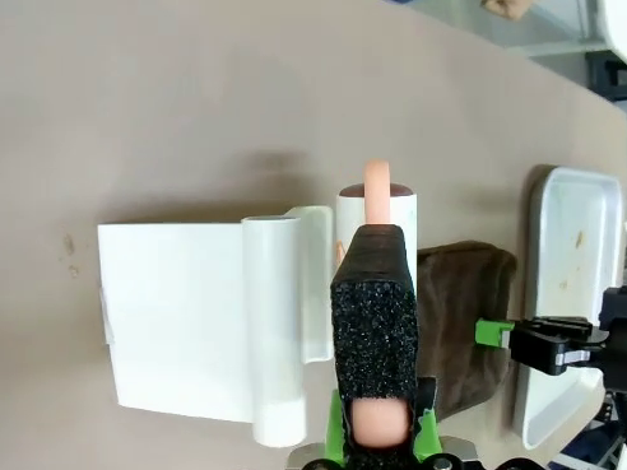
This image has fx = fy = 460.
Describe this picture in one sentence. A gripper with green fingertips holds a black, rough-textured object above a beige table with a partly rolled white sheet, a folded cloth and a white tray, while another gripper reaches in from the right.
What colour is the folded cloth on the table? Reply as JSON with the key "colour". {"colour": "brown"}
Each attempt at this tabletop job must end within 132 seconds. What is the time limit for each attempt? 132 seconds
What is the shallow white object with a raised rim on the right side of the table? A white tray
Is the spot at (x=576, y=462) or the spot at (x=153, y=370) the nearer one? The spot at (x=153, y=370).
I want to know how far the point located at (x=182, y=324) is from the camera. 9 inches.
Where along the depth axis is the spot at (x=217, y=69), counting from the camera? 10 inches.
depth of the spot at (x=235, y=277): 8 inches.
